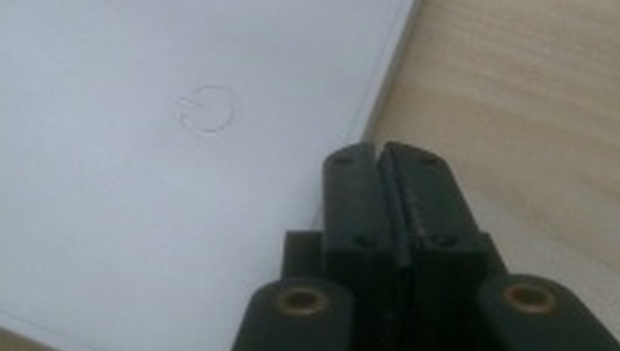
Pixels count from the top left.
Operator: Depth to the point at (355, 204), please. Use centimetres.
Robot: Around 7.9 centimetres.
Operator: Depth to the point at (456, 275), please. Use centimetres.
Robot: Around 7.1 centimetres.
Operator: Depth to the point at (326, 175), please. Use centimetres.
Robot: Around 8.6 centimetres.
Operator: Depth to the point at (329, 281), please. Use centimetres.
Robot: Around 6.9 centimetres.
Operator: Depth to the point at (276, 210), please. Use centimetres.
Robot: Around 9.3 centimetres.
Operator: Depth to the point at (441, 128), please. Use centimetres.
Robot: Around 12.3 centimetres.
